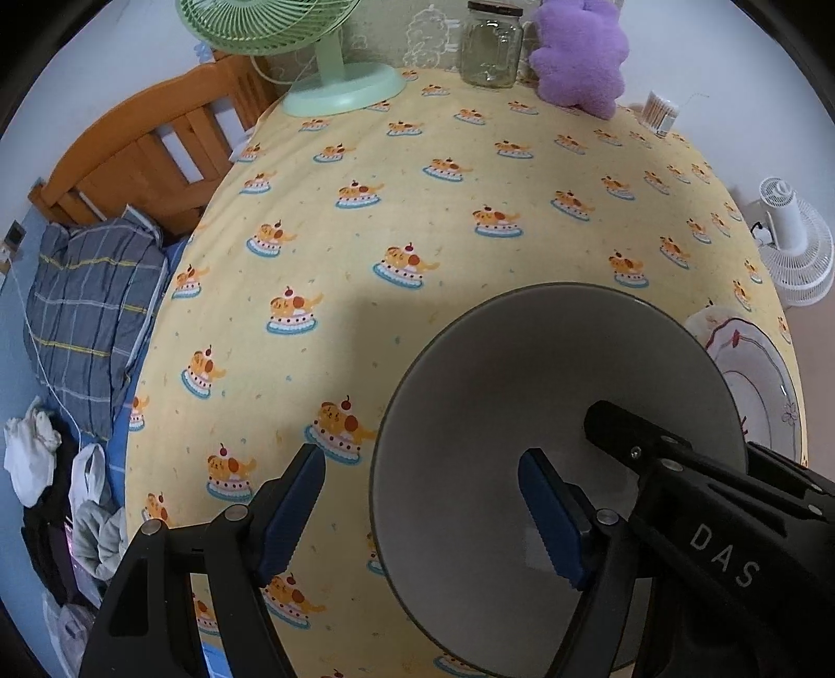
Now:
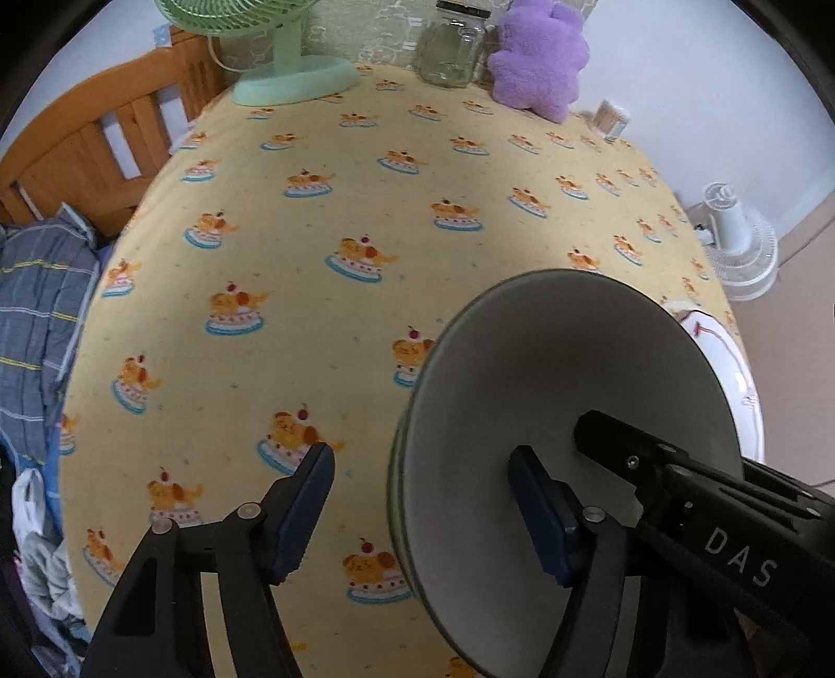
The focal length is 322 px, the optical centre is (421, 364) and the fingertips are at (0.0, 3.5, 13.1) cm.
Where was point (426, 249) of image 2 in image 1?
[466, 256]
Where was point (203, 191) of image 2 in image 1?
[261, 203]
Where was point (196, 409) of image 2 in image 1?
[254, 396]
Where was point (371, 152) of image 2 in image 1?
[417, 161]
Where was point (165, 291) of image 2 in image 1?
[229, 295]
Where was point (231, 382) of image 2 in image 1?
[286, 375]
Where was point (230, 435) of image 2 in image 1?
[282, 419]
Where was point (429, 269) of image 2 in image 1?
[468, 276]
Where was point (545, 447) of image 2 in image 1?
[556, 443]
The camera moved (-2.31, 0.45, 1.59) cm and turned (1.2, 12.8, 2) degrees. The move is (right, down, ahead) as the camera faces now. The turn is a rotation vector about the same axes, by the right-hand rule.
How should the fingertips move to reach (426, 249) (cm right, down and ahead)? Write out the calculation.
Match in image 1: (466, 256)
Lens distortion: small
With the camera's turn undone = (466, 256) rotated by (-1.2, -12.8, -2) degrees = (390, 264)
Disparity in x = 390 − 426 = -36 px
Pixels from centre = 390 − 421 = -31 px
Depth = (focal length × move right − pixels from centre × move ahead) ÷ disparity = (322 × (-2.31) − (-31) × 1.59) ÷ (-36) = (-743.82 − (-49.29)) ÷ (-36) = -694.53 ÷ (-36) = 19.3 cm
Right of the camera ≈ 0.3 cm
Down from the camera ≈ -7.2 cm
Offset = (right, down, depth) − fingertips = (0.3, -7.2, 19.3) − (0.0, 3.5, 13.1) = (0.3, -10.7, 6.2) cm
Between the fingers? no
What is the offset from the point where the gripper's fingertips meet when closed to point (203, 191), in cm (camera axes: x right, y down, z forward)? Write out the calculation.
Match in image 1: (261, 203)
Lens distortion: too large to triangulate
Depth ≈ 18.7 cm
Right of the camera ≈ -17.6 cm
Down from the camera ≈ -14.0 cm
Offset = (right, down, depth) − fingertips = (-17.6, -14.0, 18.7) − (0.0, 3.5, 13.1) = (-17.6, -17.5, 5.6) cm
Between the fingers? no
